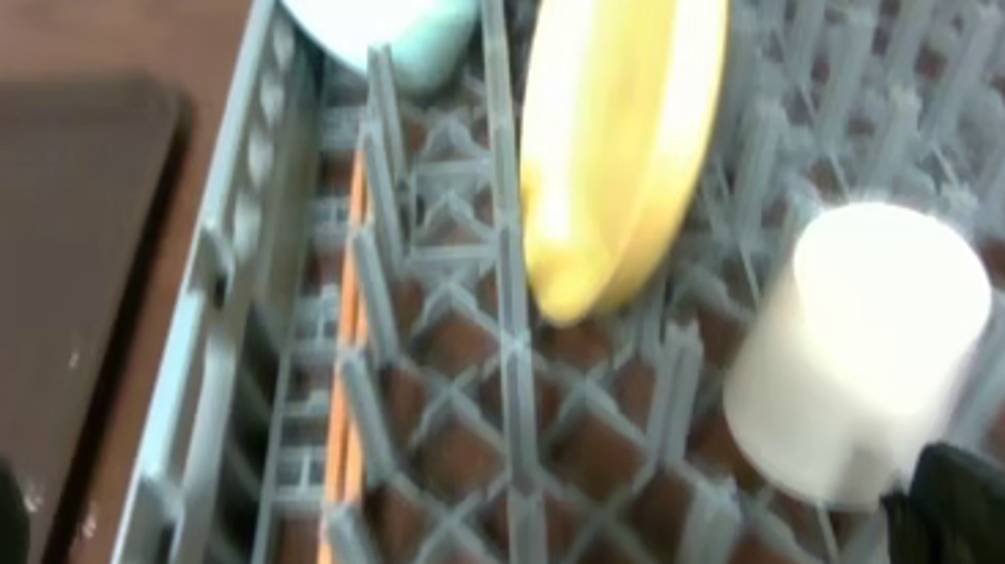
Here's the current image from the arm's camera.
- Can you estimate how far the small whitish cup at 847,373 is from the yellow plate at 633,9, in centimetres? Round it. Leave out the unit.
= 17
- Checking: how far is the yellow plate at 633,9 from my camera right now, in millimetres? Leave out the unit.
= 366
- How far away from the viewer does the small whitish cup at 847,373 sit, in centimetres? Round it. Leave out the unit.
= 27
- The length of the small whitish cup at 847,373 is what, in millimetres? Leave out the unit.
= 104
